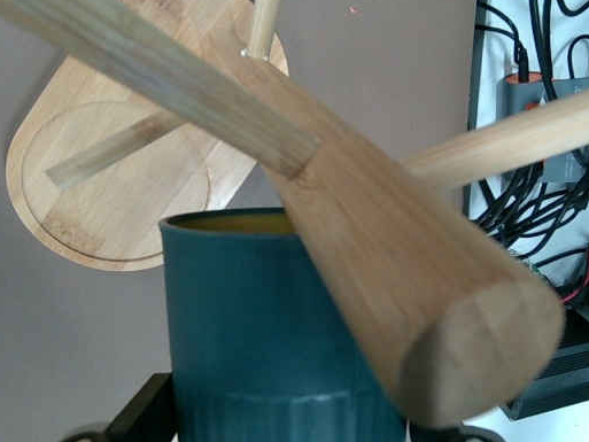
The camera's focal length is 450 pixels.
> Who's closer to the camera, the surface at (510, 49) or the surface at (327, 248)?
surface at (327, 248)
> is the surface at (359, 102) nearer to camera compared to the surface at (241, 257)
True or false?
false
> How far from the camera would you say the surface at (222, 396) is (cm)? Digits only.
11.5
> Compute the depth of the surface at (536, 231) in camera coordinates. Give it in cm. Digits only.
46.2
> Give the depth of the surface at (60, 222) relative to the camera. Give it in cm. Digits only.
31.8
> Can you estimate how far the surface at (222, 396) is from the surface at (510, 49) (cm)? Digits only.
36.9
